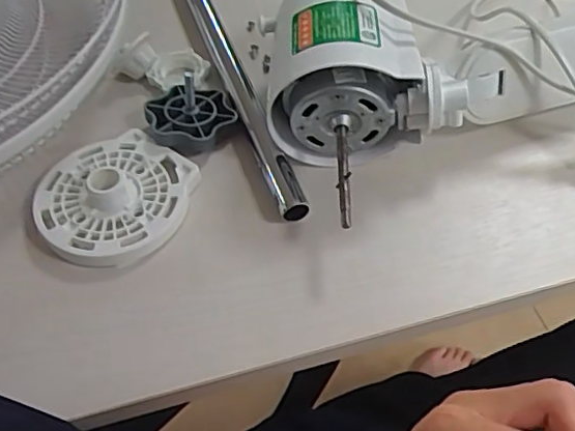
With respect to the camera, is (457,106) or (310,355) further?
(457,106)

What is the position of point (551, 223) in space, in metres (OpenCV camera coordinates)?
(0.209, 0.006, 0.487)

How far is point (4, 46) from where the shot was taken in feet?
1.908

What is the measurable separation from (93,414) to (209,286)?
11.6 centimetres

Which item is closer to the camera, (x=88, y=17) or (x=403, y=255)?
(x=403, y=255)

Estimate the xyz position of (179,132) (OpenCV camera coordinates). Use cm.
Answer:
(-8.7, -6.7, 51.0)

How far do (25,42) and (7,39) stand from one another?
0.65 inches

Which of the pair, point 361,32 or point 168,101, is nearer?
point 361,32

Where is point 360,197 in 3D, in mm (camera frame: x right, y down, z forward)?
(59, -15, 508)

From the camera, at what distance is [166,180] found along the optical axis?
1.633ft

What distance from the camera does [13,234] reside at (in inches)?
19.16

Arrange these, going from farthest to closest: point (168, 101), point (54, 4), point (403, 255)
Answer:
point (54, 4)
point (168, 101)
point (403, 255)

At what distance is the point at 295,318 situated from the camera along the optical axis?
0.447 meters

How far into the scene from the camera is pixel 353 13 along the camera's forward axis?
45.5cm

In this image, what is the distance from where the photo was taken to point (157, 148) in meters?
0.514

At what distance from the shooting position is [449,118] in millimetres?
490

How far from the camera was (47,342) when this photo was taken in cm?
42.9

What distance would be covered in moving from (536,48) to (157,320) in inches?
14.22

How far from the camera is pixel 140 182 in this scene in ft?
1.638

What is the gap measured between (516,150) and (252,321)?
0.271 meters

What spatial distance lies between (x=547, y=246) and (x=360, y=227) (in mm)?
145

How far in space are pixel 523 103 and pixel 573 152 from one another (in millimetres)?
63

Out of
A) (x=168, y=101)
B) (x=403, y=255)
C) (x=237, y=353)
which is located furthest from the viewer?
(x=168, y=101)
